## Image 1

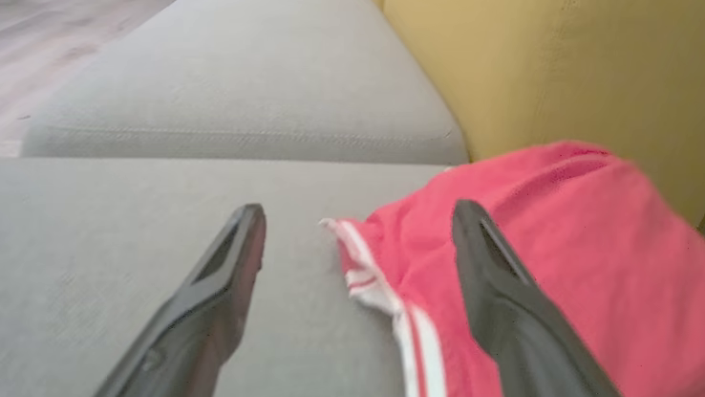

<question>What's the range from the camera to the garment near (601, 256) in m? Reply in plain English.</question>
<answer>Roughly 0.229 metres from the viewpoint.</answer>
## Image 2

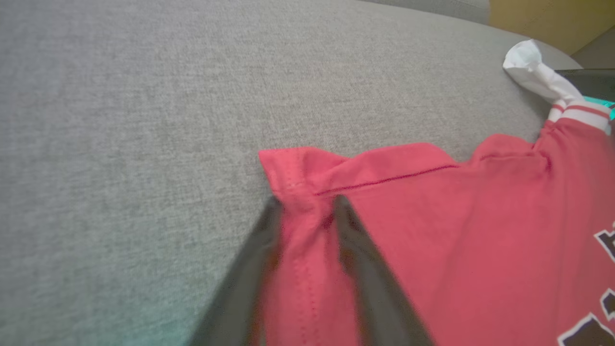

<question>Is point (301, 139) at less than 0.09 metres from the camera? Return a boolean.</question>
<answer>False</answer>
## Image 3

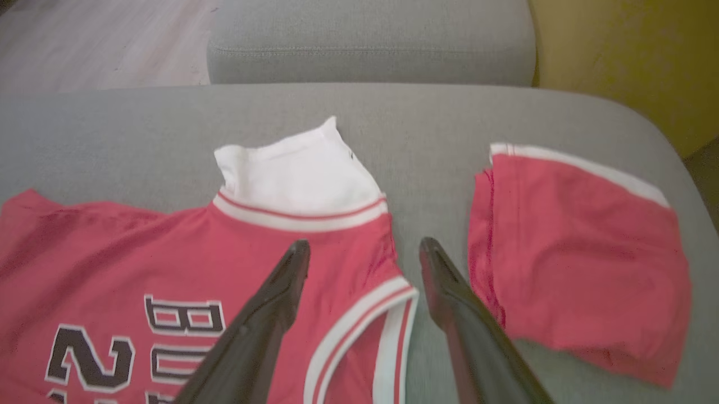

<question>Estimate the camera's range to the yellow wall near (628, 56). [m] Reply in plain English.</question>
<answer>Estimated at 0.336 metres.</answer>
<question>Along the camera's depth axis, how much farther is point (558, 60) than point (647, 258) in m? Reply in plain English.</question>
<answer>0.210 metres farther.</answer>
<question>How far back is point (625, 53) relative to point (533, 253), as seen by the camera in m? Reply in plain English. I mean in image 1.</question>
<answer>Point (625, 53) is farther by 0.258 metres.</answer>
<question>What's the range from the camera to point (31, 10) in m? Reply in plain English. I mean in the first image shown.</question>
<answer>Around 2.382 metres.</answer>
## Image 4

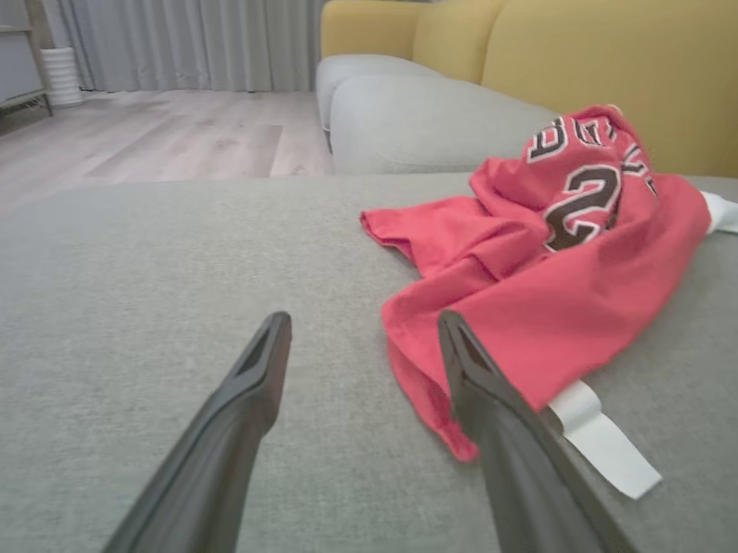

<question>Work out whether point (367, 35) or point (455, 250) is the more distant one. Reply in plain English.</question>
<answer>Point (367, 35) is further away.</answer>
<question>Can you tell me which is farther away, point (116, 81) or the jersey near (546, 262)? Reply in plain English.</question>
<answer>It would be point (116, 81).</answer>
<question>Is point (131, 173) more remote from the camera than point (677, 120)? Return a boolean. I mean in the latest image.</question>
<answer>True</answer>
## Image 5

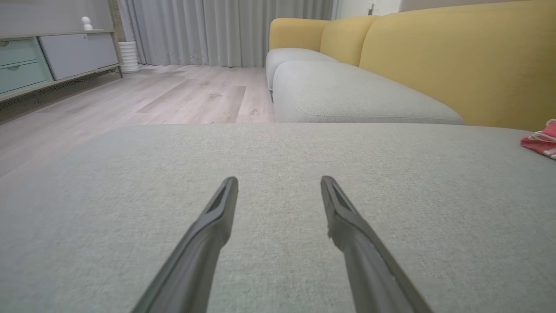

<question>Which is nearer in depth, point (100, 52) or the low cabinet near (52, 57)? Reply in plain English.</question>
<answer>It's the low cabinet near (52, 57).</answer>
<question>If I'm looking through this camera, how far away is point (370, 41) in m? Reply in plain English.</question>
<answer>About 1.370 metres from the camera.</answer>
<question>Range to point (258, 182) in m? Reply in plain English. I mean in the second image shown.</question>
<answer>The depth is 0.108 metres.</answer>
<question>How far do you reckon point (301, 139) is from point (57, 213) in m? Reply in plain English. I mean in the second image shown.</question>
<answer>That's roughly 0.103 metres.</answer>
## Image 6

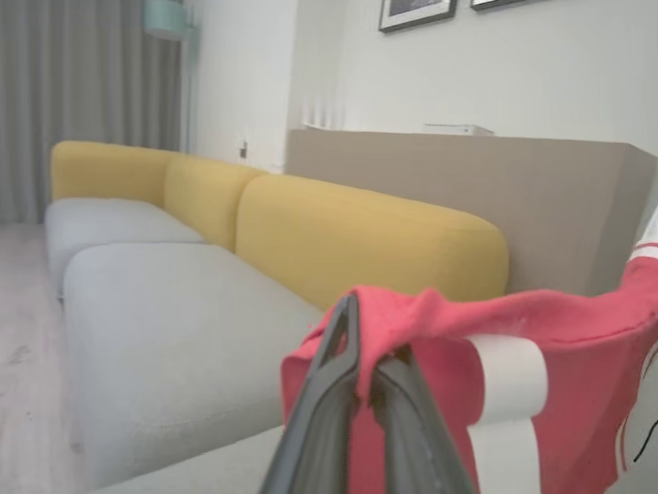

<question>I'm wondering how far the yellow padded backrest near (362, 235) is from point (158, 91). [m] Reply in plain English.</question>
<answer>Straight line: 3.072 metres.</answer>
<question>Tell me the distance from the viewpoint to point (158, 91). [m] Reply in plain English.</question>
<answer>It's roughly 3.399 metres from the lens.</answer>
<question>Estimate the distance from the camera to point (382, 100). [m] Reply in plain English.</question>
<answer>The camera is 1.783 metres from point (382, 100).</answer>
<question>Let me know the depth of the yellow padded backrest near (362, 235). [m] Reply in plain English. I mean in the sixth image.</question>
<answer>I'd say 1.033 metres.</answer>
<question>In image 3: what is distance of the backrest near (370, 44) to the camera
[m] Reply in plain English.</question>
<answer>The depth is 0.420 metres.</answer>
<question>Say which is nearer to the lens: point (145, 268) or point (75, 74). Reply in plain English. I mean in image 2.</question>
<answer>The closer one is point (145, 268).</answer>
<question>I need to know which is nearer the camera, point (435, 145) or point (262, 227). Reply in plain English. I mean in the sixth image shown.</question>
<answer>It looks like point (435, 145) is nearer.</answer>
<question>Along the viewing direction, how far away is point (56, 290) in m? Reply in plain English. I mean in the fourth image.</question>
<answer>0.231 metres or so.</answer>
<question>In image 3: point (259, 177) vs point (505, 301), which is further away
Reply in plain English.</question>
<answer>Point (259, 177) is farther.</answer>
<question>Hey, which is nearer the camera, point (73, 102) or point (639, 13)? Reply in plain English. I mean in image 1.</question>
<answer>Point (639, 13) is nearer.</answer>
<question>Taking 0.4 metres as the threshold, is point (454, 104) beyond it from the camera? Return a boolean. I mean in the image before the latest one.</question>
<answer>True</answer>
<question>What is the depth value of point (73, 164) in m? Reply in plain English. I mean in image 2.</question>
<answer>Roughly 0.089 metres.</answer>
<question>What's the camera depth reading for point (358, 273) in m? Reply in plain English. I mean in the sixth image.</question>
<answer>1.036 metres from the camera.</answer>
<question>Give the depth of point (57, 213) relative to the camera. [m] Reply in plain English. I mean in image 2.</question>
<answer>It's roughly 0.081 metres from the lens.</answer>
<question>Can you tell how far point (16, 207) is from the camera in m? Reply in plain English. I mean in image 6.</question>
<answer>I'd estimate 3.004 metres.</answer>
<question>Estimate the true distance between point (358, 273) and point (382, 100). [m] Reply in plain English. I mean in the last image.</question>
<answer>About 1.060 metres apart.</answer>
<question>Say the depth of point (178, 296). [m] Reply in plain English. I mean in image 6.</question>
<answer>It's roughly 1.027 metres from the lens.</answer>
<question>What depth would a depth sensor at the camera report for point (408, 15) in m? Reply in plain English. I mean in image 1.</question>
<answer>Roughly 1.117 metres from the viewpoint.</answer>
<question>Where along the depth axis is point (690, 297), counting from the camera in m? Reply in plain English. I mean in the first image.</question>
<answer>Looks like 0.227 metres.</answer>
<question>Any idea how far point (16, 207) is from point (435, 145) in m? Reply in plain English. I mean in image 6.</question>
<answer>roughly 3.202 metres</answer>
